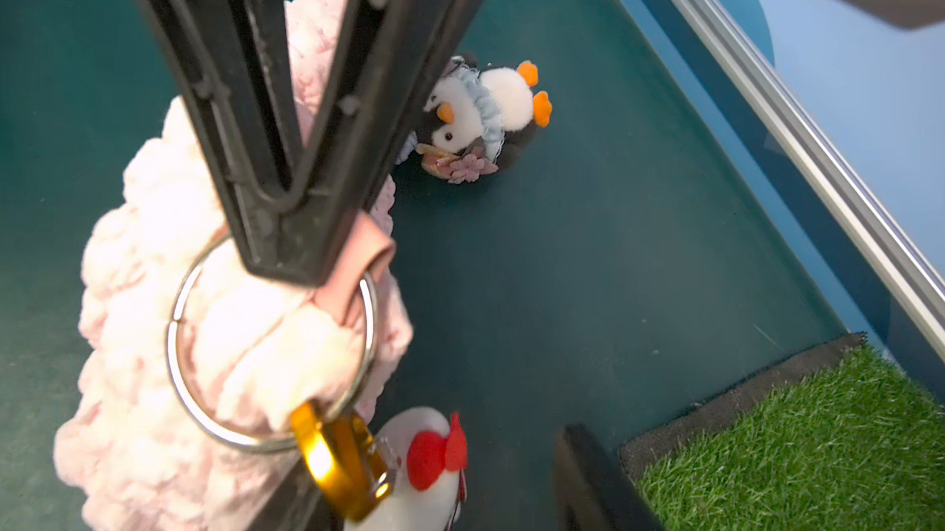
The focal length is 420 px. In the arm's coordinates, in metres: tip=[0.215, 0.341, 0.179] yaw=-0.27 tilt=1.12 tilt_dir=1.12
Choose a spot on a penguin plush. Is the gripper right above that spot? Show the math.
Penguin plush: pixel (485, 111)
Where the gripper would land: (326, 513)
Gap right in the picture ≈ 0.071 m
Gap up in the picture ≈ 0.242 m
Picture right, in the arm's axes = (cos(yaw), sin(yaw)) = (cos(-0.27), sin(-0.27)) = (0.964, -0.267)
Picture up, in the arm's axes = (-sin(yaw), cos(yaw)) = (0.267, 0.964)
Move = gap right · picture right + gap up · picture up = 0.071 · (0.964, -0.267) + 0.242 · (0.267, 0.964) = (0.133, 0.214) m
Target = tip + move = (0.215, 0.341) + (0.133, 0.214) = (0.348, 0.555) m
Distance to move = √(0.133² + 0.214²) = 0.252 m
Lined up (within 0.02 m)? 0.252 ≥ 0.02, so no
